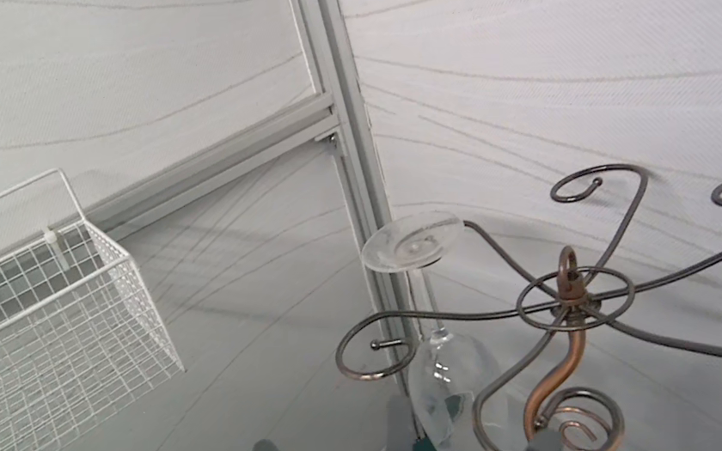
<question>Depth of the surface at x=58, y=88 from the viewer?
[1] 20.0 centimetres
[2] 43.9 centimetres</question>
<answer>[2]</answer>
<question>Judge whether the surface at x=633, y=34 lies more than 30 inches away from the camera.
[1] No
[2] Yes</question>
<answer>[1]</answer>
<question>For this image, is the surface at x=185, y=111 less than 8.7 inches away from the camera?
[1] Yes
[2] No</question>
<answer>[2]</answer>
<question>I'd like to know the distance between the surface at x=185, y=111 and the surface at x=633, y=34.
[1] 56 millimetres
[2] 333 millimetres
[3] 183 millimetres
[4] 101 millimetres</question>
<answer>[2]</answer>
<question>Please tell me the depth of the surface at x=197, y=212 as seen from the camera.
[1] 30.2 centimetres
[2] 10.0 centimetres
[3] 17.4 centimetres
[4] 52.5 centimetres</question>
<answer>[4]</answer>
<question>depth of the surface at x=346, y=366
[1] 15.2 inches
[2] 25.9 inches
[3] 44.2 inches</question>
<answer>[2]</answer>
